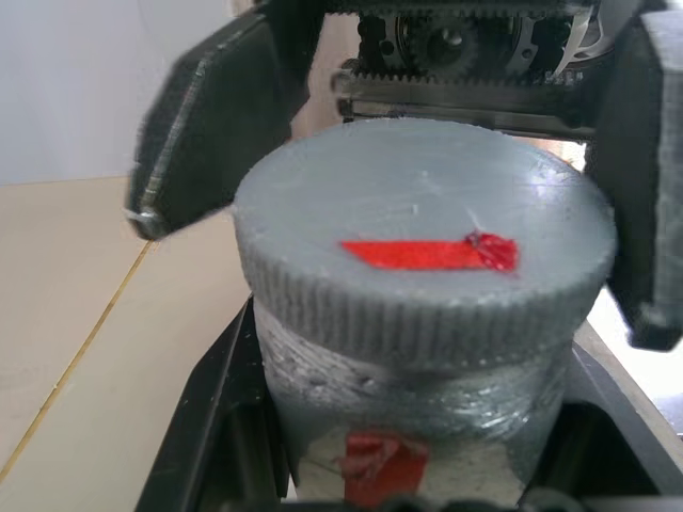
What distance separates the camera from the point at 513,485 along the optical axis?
0.061m

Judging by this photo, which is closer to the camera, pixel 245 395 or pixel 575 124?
pixel 245 395

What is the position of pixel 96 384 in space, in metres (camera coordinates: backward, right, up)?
(-0.289, -0.172, -0.089)

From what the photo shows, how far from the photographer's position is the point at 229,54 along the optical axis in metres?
0.067

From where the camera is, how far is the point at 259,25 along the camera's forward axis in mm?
74

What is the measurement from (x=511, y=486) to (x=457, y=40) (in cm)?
8.9

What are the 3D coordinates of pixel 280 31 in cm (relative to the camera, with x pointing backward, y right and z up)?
(-8.2, -1.2, 4.5)

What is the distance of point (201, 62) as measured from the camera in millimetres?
63

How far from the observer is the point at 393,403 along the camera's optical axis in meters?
0.053

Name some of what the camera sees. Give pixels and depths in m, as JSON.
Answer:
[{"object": "jar", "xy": [410, 416], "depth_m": 0.053}]

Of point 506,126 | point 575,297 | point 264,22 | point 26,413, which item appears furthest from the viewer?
point 26,413

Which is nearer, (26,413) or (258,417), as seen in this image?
(258,417)

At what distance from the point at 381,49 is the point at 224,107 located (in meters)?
0.051

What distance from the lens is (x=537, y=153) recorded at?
6.6 cm

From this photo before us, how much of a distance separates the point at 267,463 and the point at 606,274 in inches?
2.17

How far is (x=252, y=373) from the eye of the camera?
2.51 inches

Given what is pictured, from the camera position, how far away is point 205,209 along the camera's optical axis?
0.067 meters
